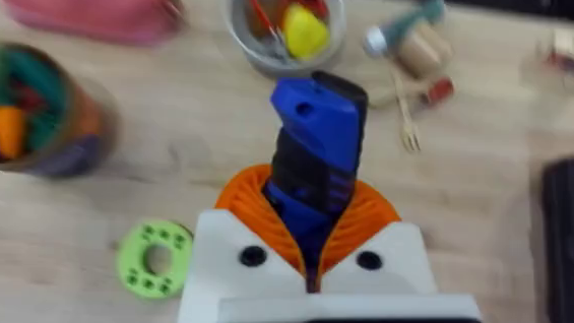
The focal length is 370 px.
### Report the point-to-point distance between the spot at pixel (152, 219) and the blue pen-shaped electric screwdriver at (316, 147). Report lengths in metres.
0.380

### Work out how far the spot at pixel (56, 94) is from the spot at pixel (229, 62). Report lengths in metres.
0.215

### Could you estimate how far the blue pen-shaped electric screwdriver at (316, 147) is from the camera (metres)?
0.149

